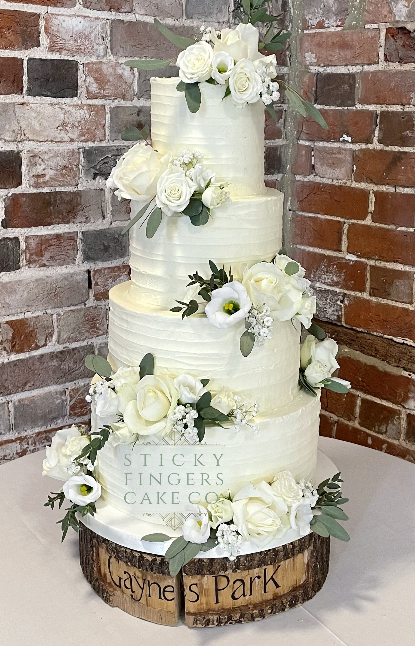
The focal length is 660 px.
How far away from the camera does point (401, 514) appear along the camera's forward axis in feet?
3.90

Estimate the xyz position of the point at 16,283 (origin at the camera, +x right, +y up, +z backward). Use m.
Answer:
(-0.39, 0.08, -1.34)

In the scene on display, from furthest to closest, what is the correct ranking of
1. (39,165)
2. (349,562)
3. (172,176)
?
(39,165), (349,562), (172,176)

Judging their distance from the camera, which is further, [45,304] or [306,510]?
[45,304]

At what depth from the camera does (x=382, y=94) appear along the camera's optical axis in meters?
1.40

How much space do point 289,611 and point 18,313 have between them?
785mm

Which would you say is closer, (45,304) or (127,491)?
(127,491)

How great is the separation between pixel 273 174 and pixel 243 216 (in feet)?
2.55

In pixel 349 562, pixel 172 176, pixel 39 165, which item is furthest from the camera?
pixel 39 165

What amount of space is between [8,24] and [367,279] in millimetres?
913

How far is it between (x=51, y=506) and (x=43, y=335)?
45cm

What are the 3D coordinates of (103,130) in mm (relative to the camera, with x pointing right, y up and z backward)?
(-218, 405, -1380)

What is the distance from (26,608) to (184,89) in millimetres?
758

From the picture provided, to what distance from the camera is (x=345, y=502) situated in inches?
42.4

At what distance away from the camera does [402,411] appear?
1.50m

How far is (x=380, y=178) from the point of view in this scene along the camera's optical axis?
1.44 metres

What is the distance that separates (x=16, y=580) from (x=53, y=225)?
0.70 metres

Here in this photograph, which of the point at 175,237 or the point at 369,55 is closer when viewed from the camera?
the point at 175,237

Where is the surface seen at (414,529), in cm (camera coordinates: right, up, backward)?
(36, -36, -114)

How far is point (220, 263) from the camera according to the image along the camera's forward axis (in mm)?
922

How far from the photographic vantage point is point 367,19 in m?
1.42

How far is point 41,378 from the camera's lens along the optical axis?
142 cm

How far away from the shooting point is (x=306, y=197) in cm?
163
